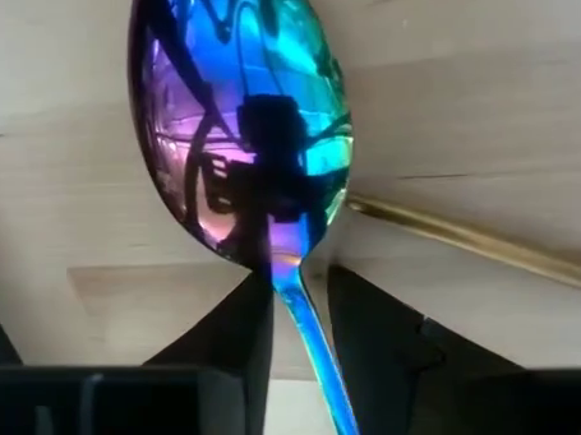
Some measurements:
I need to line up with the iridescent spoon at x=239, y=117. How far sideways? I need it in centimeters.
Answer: Roughly 1.6 centimeters to the left for the iridescent spoon at x=239, y=117.
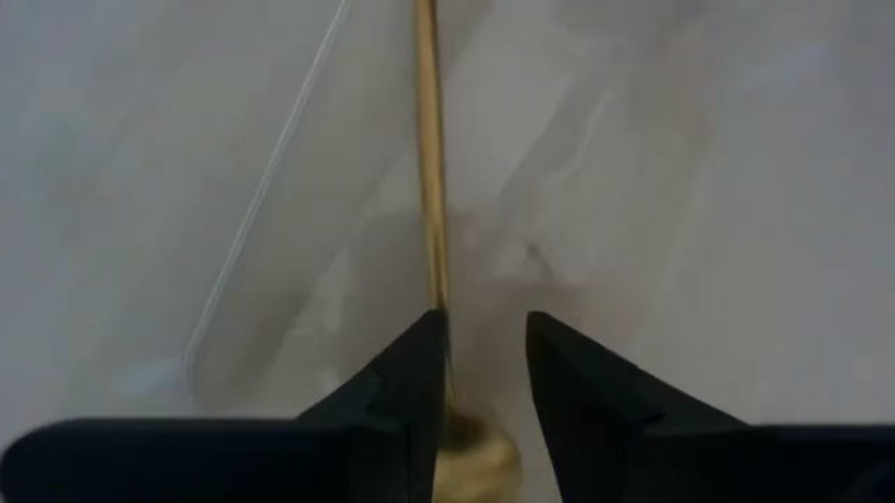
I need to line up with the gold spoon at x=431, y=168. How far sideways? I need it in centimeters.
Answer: Roughly 1.5 centimeters to the left for the gold spoon at x=431, y=168.
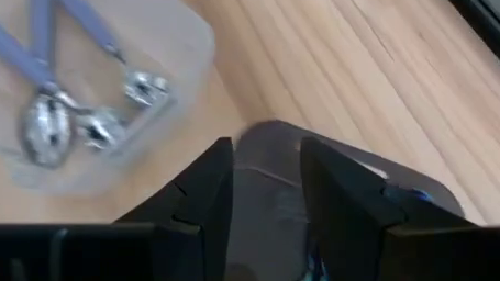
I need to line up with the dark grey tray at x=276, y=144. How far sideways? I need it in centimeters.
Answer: Roughly 1.9 centimeters to the right for the dark grey tray at x=276, y=144.
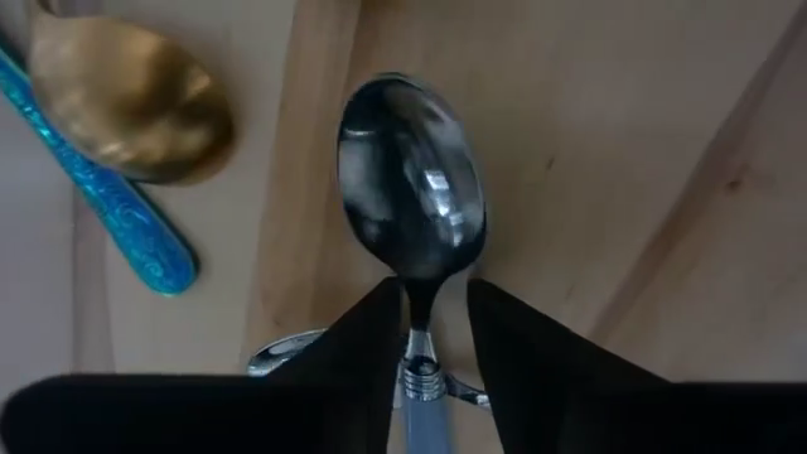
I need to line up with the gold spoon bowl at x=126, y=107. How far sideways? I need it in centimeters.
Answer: Roughly 6.5 centimeters to the left for the gold spoon bowl at x=126, y=107.
